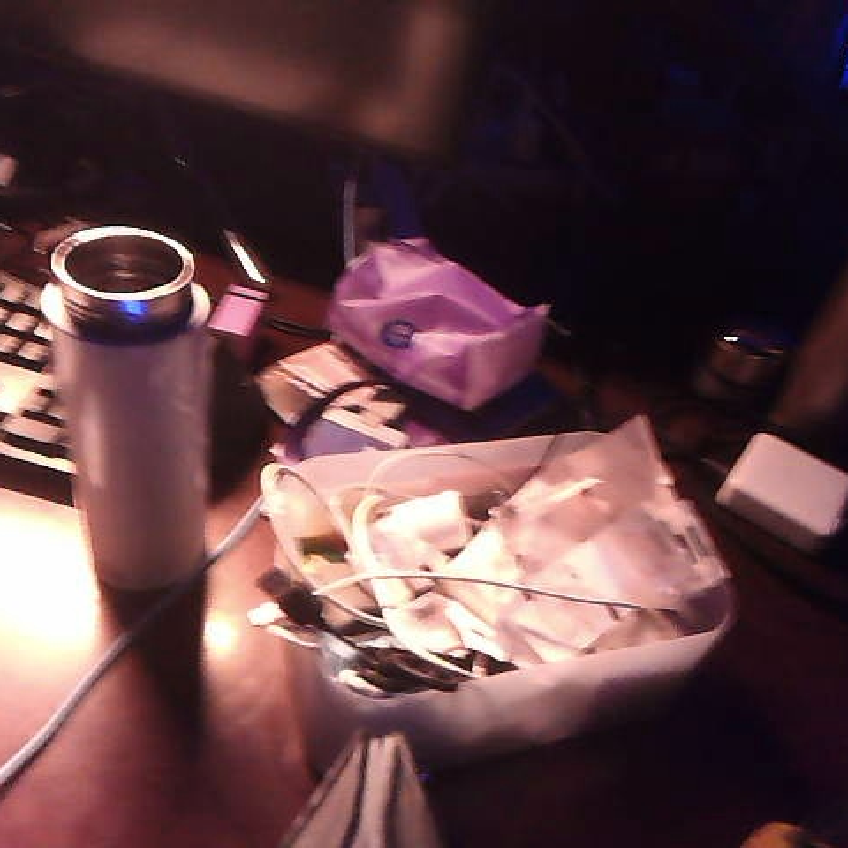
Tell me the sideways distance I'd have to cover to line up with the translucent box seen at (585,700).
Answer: The arm's lateral step to align the jaws with the translucent box seen at (585,700) is 0.072 meters right.
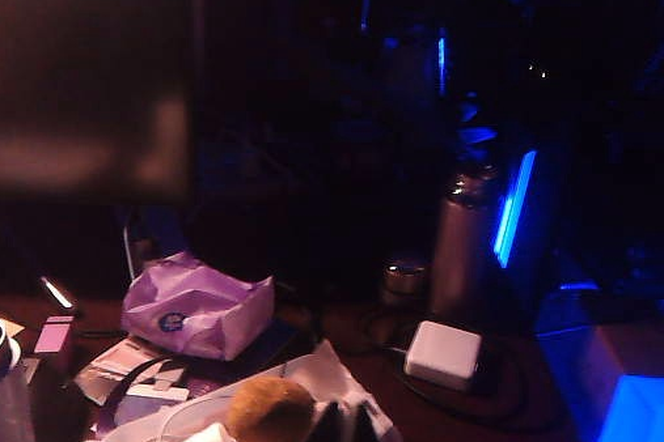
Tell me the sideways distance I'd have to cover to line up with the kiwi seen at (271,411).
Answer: The arm's lateral step to align the jaws with the kiwi seen at (271,411) is 0.101 meters left.
